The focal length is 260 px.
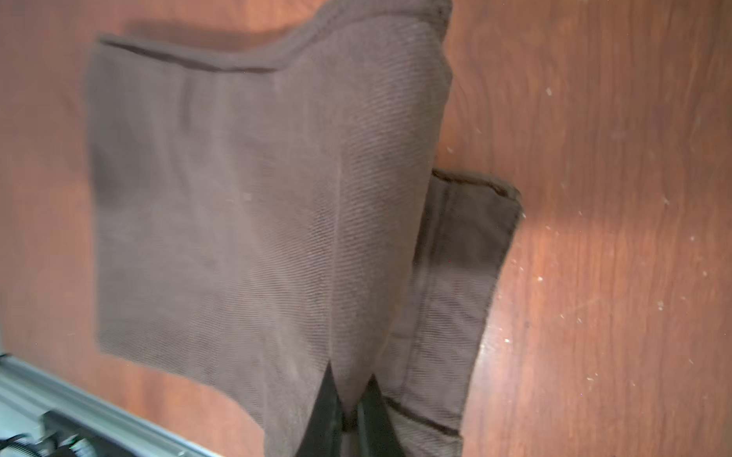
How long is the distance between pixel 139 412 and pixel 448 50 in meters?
0.452

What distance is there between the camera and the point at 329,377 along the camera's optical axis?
79 mm

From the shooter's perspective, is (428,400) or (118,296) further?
(118,296)

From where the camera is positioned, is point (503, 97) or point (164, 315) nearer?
point (503, 97)

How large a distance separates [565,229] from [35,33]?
1.715ft

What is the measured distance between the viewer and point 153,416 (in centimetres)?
28.7

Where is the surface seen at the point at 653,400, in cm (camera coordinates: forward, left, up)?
(15.1, -14.9, -8.4)

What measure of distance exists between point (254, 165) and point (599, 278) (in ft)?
0.691

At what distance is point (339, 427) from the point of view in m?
0.064

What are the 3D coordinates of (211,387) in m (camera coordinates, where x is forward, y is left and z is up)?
(0.236, 0.142, -0.136)

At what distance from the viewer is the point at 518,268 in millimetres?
160

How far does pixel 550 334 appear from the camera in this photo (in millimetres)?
160

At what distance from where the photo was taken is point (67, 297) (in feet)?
1.000

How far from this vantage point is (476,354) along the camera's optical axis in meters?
0.171

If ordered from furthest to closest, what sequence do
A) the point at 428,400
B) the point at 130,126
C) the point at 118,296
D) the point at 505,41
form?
the point at 118,296
the point at 130,126
the point at 428,400
the point at 505,41

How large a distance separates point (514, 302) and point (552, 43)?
0.134 m

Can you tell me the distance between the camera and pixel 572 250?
0.500 feet

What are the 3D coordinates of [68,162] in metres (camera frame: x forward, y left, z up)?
(0.268, 0.328, 0.068)

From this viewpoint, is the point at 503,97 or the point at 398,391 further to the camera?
the point at 398,391

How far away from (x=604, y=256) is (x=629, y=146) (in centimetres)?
5.3

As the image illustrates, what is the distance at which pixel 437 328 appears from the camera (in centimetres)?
16.7

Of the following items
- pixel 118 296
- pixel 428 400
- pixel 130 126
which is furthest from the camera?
pixel 118 296
